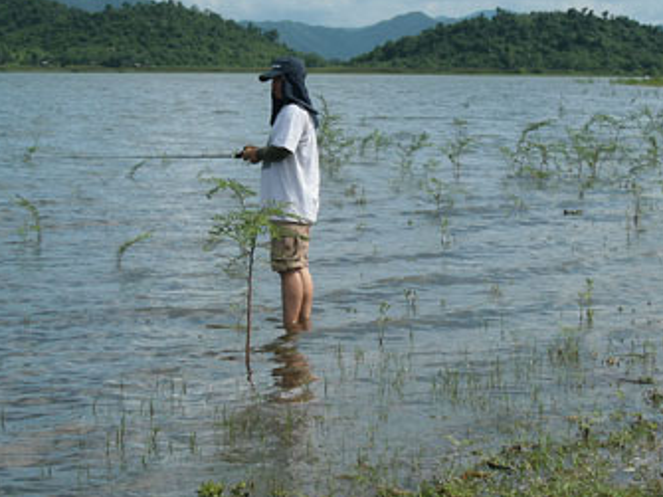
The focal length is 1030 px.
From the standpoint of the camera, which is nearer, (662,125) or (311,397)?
(311,397)

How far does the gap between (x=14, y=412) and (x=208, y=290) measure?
4922mm

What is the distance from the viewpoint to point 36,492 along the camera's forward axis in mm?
6531

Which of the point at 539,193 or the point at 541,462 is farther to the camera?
the point at 539,193

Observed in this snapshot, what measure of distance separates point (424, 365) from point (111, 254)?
7.19 m

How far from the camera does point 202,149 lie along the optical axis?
3150 cm

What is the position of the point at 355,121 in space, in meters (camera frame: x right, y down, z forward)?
(1.06, -5.59, 45.69)

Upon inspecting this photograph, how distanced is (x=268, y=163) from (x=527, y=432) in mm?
3611

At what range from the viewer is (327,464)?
6.91 m

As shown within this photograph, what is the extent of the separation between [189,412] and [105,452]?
3.32 feet

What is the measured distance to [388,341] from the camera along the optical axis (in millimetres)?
10186

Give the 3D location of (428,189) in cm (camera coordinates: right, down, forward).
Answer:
(206, -126, 2192)

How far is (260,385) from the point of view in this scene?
8832 millimetres

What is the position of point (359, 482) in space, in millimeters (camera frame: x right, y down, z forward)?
(177, 1486, 6534)

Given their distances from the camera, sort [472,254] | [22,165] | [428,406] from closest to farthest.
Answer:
[428,406] < [472,254] < [22,165]

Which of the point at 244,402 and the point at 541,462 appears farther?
the point at 244,402

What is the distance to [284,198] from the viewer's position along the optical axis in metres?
9.60

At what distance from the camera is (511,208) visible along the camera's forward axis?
64.9 ft

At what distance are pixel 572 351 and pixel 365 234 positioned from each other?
24.8 ft

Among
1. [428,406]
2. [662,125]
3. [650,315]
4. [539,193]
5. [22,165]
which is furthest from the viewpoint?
[662,125]

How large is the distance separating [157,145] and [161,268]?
63.6 feet

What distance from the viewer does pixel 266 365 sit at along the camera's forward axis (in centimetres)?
943

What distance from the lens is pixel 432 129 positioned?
42202 mm
